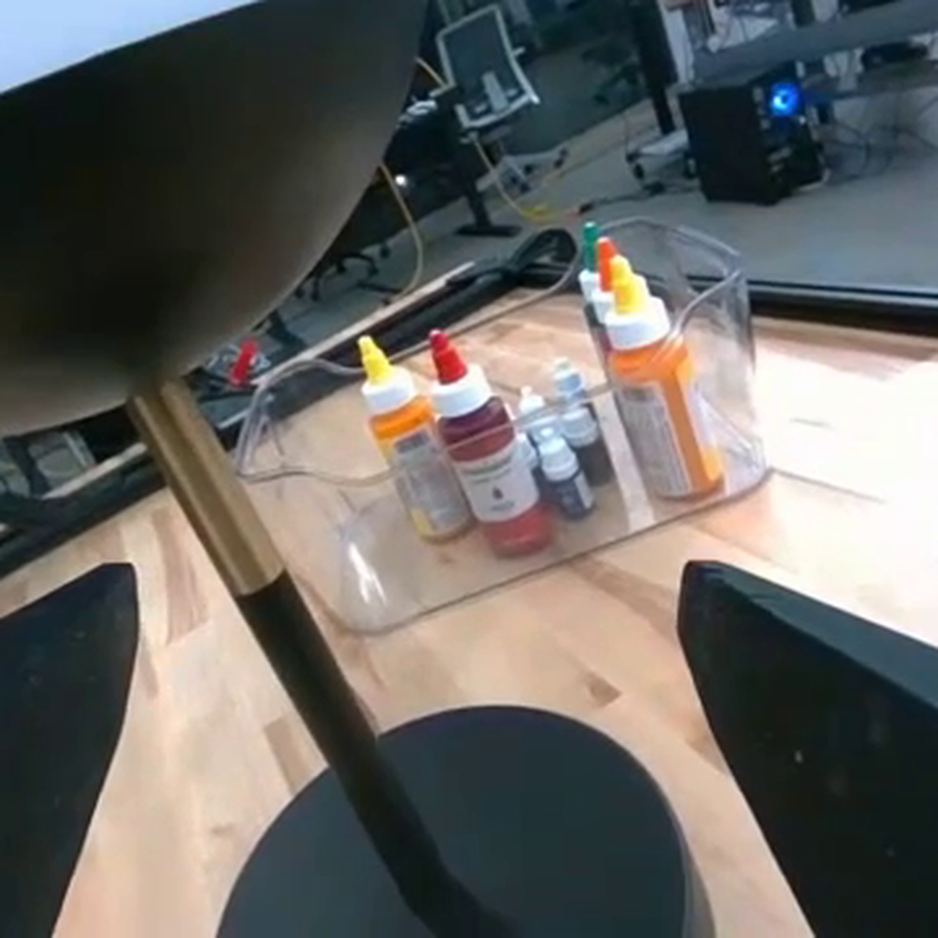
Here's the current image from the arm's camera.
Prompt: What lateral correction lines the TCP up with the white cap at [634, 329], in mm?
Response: right 119

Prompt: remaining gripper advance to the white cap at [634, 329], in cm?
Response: 28.9

